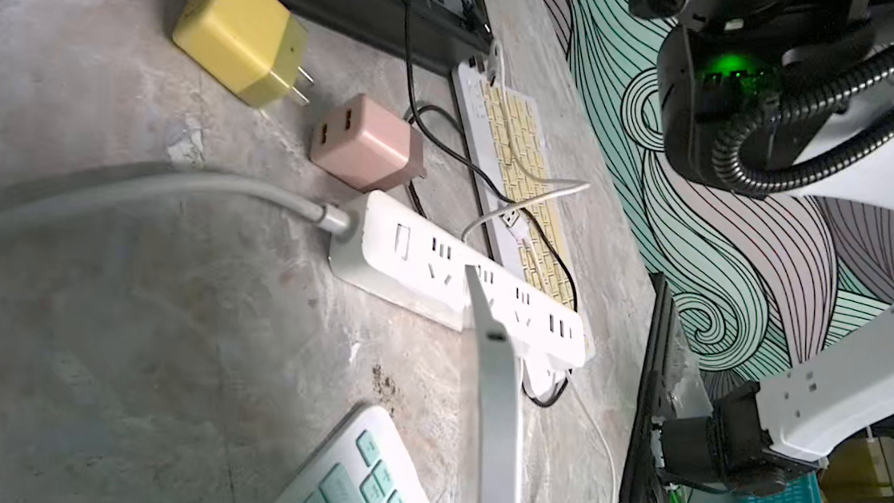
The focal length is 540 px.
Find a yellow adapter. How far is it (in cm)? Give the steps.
Location: (241, 34)
Edge pixels: (214, 76), (278, 1)
Apparent size = √((278 - 214)² + (76 - 1)²) = 99 px
Real size ≈ 4.2 cm
Depth = focal length × real size / apparent size = 540 × 4.2 / 99 = 22.9 cm
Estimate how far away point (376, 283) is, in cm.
27.5
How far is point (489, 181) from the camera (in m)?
0.410
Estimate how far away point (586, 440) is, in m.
0.465
